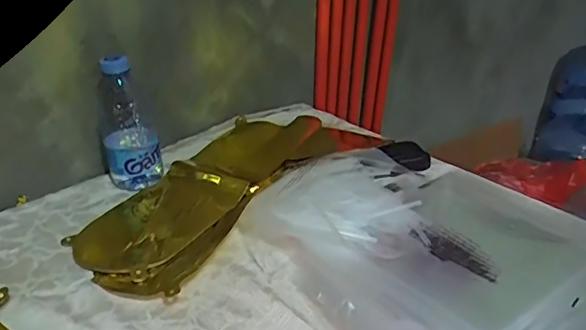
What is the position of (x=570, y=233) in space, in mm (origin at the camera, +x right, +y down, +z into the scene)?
(284, 70, 498)

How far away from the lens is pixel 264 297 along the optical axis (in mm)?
450

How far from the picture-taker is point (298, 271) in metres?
0.480

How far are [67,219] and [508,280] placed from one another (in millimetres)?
469

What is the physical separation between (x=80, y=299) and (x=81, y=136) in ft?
0.770

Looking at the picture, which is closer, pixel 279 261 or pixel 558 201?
pixel 279 261

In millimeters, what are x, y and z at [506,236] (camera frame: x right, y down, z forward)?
(215, 72, 489)

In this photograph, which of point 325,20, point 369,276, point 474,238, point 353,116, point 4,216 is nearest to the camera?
point 369,276

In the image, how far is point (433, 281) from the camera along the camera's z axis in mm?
444

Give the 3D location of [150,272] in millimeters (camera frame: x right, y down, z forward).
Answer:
(-140, 106, 479)

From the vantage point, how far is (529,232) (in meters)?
0.496

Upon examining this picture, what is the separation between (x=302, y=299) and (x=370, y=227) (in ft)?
0.365

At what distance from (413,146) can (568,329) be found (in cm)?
31.2

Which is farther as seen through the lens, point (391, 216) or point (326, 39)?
point (326, 39)

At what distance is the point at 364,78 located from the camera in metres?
0.960

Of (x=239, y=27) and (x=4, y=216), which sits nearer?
(x=4, y=216)

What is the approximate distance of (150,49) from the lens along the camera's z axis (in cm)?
61.7

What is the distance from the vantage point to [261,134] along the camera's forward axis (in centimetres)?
74.5

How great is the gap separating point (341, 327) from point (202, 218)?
246 millimetres

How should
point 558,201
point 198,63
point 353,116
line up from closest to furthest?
point 198,63, point 353,116, point 558,201

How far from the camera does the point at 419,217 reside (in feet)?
1.722

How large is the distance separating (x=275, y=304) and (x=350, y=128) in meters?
0.372

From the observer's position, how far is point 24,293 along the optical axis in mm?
450
